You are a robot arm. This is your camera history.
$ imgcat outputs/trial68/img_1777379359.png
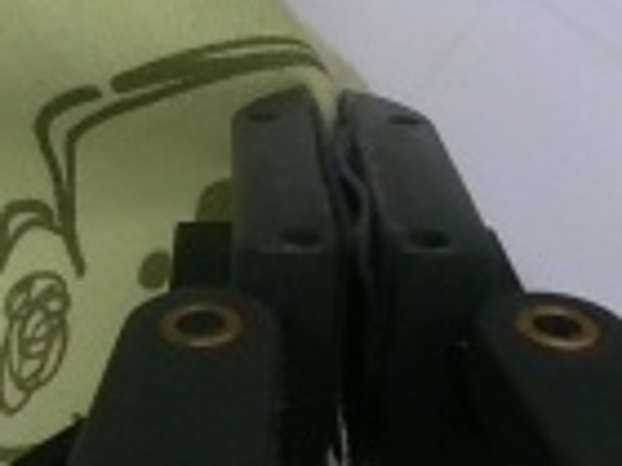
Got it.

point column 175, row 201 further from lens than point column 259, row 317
yes
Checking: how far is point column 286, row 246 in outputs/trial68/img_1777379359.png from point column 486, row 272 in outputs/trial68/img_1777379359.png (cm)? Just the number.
1.7
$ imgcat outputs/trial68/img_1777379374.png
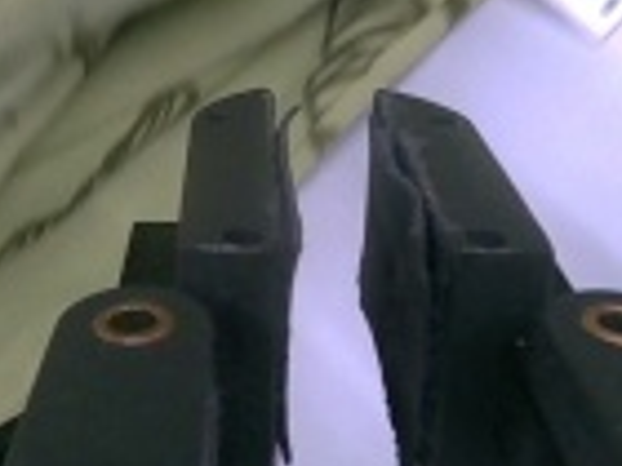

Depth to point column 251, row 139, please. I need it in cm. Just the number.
9.2
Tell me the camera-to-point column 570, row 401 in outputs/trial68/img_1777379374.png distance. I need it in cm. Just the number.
6.8
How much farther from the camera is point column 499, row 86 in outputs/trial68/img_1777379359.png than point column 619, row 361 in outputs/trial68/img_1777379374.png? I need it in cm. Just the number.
12.6
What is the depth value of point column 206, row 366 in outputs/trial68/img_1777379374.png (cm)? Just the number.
6.6
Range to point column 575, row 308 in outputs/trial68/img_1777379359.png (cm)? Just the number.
7.7
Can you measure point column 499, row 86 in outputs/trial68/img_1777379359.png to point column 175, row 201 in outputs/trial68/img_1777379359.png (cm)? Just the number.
9.9
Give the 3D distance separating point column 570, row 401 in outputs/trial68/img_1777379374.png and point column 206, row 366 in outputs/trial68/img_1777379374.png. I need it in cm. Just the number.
2.5
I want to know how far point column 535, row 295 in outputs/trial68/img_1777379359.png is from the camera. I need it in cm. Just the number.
7.9
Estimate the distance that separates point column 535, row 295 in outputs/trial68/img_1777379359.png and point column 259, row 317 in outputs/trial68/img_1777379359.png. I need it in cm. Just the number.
2.2
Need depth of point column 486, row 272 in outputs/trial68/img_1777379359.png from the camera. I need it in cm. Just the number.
8.1
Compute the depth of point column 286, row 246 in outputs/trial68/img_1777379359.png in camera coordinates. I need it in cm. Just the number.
8.1
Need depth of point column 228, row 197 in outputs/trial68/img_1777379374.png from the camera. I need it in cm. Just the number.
8.3
